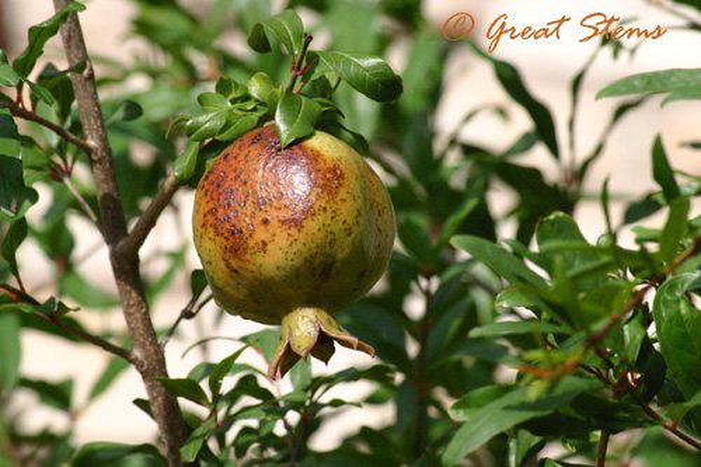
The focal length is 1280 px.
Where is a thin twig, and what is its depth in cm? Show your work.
Location: (149, 216)
Edges: (124, 253), (174, 176)
Apparent span = sqrt((174 - 124)^2 + (253 - 176)^2) = 92 px
Real span: about 3.8 cm
Depth = focal length * real span / apparent span = 1280 * 3.8 / 92 = 52.9 cm
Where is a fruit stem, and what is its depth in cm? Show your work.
Location: (299, 62)
Edges: (290, 90), (309, 34)
Apparent span = sqrt((309 - 290)^2 + (90 - 34)^2) = 59 px
Real span: about 2.3 cm
Depth = focal length * real span / apparent span = 1280 * 2.3 / 59 = 49.9 cm
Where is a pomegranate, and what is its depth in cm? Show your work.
Location: (293, 237)
Edges: (268, 125), (318, 358)
Apparent span = sqrt((318 - 268)^2 + (358 - 125)^2) = 238 px
Real span: about 8.9 cm
Depth = focal length * real span / apparent span = 1280 * 8.9 / 238 = 47.9 cm
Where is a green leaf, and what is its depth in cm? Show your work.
Location: (512, 414)
Edges: (443, 452), (597, 380)
Apparent span = sqrt((597 - 443)^2 + (452 - 380)^2) = 170 px
Real span: about 6.0 cm
Depth = focal length * real span / apparent span = 1280 * 6.0 / 170 = 45.2 cm
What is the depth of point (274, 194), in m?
0.471
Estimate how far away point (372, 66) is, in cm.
49.3
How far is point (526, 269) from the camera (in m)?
0.506
